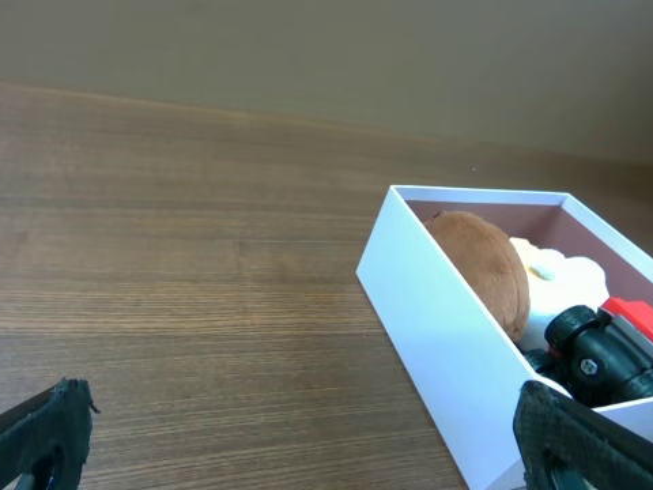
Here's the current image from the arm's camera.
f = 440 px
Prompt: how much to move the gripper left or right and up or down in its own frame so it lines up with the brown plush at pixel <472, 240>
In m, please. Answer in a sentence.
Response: The in-plane displacement from the gripper axis to the brown plush at pixel <472, 240> amounts to 0.115 m to the right and 0.058 m down.

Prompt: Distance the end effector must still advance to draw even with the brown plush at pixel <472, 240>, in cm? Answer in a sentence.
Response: In the gripper's forward direction, the gap from the tips to the brown plush at pixel <472, 240> measures 20.4 cm.

